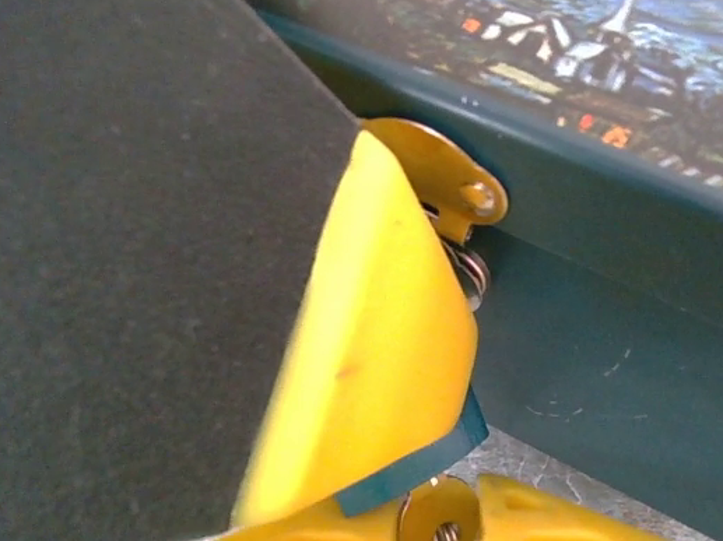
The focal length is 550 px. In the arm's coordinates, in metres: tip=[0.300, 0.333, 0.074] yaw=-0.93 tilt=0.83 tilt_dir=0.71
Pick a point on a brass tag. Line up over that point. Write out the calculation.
Brass tag: at (438, 522)
Where the gripper would land: (442, 501)
Gap right in the picture ~ 0.000 m
Gap up in the picture ~ -0.004 m
Picture right, in the arm's axes = (cos(yaw), sin(yaw)) = (cos(-0.93), sin(-0.93)) = (0.598, -0.802)
Picture up, in the arm's axes = (-sin(yaw), cos(yaw)) = (0.802, 0.598)
Move = gap right * picture right + gap up * picture up = 0.000 * (0.598, -0.802) + (-0.004) * (0.802, 0.598) = (-0.003, -0.002) m
Goal = tip + move = (0.300, 0.333) + (-0.003, -0.002) = (0.297, 0.331) m
Distance to move = sqrt((-0.003)**2 + (-0.002)**2) = 0.004 m
Lined up before moving (within 0.02 m)? 0.004 < 0.02, so yes
